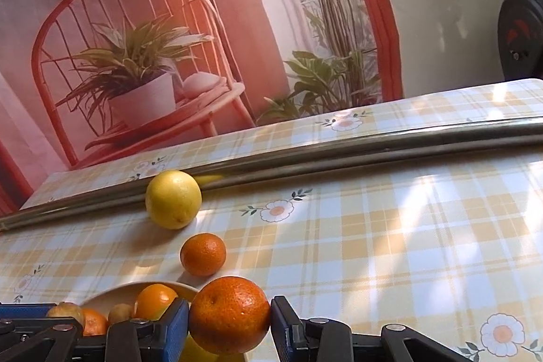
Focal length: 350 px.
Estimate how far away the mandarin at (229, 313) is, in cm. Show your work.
Actual size ≈ 3.0 cm
Edges: (228, 354), (231, 275)
Size in the image = √((231 − 228)² + (354 − 275)²) = 79 px
Distance = focal length × actual size / size in the image = 350 × 3.0 / 79 = 13.3 cm
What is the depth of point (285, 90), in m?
0.812
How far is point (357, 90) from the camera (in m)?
0.857
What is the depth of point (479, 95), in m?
0.349
